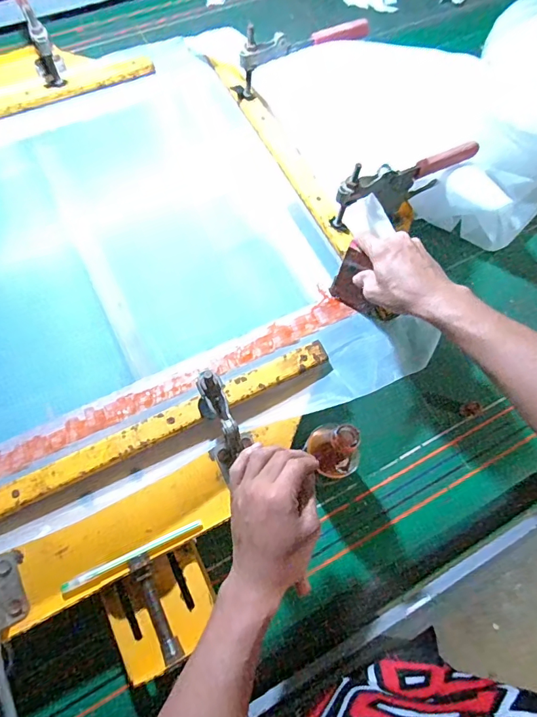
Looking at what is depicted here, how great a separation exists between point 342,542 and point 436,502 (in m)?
0.136

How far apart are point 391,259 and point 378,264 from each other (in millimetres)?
14

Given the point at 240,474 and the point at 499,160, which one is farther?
the point at 499,160

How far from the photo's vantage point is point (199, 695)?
32.8 centimetres

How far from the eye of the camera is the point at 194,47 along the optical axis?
2.461 ft

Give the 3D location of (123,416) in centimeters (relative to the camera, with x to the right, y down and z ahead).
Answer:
(-17.7, 7.1, 52.4)

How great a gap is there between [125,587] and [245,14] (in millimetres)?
1066

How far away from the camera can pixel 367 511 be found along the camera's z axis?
0.567m

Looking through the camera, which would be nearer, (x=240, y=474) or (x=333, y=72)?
(x=240, y=474)

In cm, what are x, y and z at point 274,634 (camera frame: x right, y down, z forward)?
(0.6, 31.9, 49.8)

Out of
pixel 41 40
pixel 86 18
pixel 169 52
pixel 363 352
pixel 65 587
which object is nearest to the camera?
pixel 65 587

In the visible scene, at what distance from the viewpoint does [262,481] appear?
0.391m

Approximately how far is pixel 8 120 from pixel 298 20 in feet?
2.051

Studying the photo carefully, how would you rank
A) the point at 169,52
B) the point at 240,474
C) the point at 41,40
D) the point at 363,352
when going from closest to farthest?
the point at 240,474 < the point at 363,352 < the point at 41,40 < the point at 169,52

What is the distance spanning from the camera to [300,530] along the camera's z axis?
0.381 m

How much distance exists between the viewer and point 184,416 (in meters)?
0.513

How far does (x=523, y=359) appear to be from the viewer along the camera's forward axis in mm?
389

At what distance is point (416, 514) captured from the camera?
0.561 metres

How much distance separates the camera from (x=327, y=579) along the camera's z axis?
1.741 feet

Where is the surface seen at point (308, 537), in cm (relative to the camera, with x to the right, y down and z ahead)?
(3.6, 16.1, 38.7)

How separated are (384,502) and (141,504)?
313 mm

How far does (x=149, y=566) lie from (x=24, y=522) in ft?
0.488

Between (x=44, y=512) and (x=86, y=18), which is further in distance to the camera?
(x=86, y=18)
